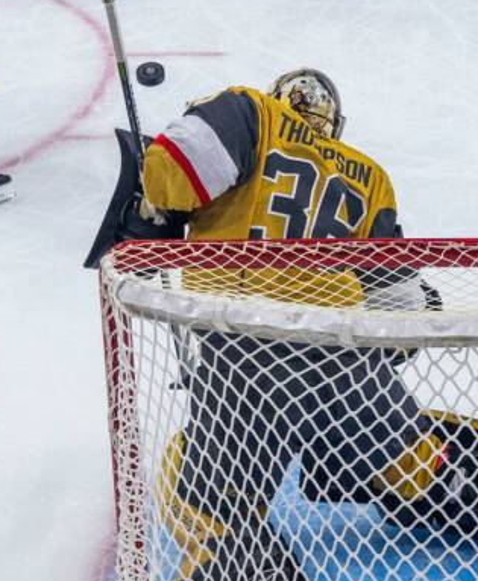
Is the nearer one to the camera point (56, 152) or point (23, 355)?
point (23, 355)

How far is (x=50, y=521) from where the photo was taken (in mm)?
2782

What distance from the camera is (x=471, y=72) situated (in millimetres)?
5293

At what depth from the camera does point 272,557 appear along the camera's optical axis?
2.40 m

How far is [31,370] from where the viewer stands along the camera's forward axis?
11.0 feet

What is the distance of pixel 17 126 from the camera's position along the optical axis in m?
4.87

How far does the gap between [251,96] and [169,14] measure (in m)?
3.83

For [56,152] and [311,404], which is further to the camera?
[56,152]

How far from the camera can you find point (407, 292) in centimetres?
200

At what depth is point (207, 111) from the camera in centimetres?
227

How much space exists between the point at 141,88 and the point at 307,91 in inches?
115

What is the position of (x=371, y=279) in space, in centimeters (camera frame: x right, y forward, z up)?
(17, 195, 1)

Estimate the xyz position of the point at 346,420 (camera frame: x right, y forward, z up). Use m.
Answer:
(0.16, 2.25, -0.20)

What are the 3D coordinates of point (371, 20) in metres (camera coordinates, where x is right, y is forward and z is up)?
(0.53, 5.92, 1.08)

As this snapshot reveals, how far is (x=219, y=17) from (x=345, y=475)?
3.77 m

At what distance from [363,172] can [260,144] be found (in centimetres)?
23

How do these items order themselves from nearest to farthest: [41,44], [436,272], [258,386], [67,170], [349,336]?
[349,336]
[258,386]
[436,272]
[67,170]
[41,44]

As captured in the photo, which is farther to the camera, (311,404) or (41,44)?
(41,44)

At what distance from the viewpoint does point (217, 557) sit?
232cm

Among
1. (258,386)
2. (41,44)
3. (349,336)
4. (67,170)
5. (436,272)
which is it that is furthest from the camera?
(41,44)

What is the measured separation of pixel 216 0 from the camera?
6.19m

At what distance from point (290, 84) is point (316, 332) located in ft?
3.01

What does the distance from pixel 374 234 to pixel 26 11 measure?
398 centimetres
